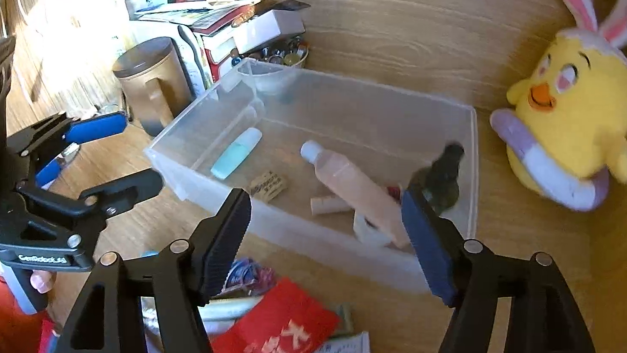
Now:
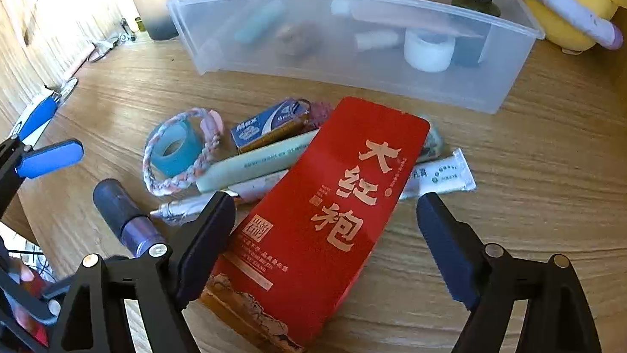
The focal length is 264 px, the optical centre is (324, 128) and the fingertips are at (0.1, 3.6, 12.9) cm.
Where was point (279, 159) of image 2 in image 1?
[227, 315]
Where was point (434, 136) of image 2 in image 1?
[347, 321]
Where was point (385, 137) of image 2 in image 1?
[303, 321]
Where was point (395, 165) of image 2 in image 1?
[304, 345]
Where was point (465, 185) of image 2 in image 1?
out of view
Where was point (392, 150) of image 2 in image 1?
[304, 334]
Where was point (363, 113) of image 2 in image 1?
[292, 299]
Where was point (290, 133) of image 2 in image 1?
[238, 296]
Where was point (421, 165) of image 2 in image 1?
[330, 340]
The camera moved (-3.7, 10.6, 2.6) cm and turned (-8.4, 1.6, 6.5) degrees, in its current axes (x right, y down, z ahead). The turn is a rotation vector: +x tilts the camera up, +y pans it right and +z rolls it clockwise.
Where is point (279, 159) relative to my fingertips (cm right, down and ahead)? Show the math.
In image 1: (227, 315)
Lens distortion: too large to triangulate
Depth by eye ≈ 14.1 cm
Right of the camera = (x - centre x) × depth / focal length = (279 - 324) × 14.1 / 264 = -2.4 cm
Down from the camera = (y - centre y) × depth / focal length = (159 - 128) × 14.1 / 264 = 1.7 cm
From the fingertips = (right, down, depth) - fingertips = (-2.4, 1.7, 14.1) - (0.1, 3.6, 12.9) = (-2.5, -1.9, 1.2) cm
Between the fingers? no
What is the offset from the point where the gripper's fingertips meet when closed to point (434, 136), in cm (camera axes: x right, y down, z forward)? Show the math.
In image 1: (347, 321)
Lens distortion: too large to triangulate
Depth by eye ≈ 14.4 cm
Right of the camera ≈ 6.4 cm
Down from the camera ≈ 0.5 cm
From the fingertips = (right, down, depth) - fingertips = (6.4, 0.5, 14.4) - (0.1, 3.6, 12.9) = (6.3, -3.1, 1.5) cm
Between the fingers? no
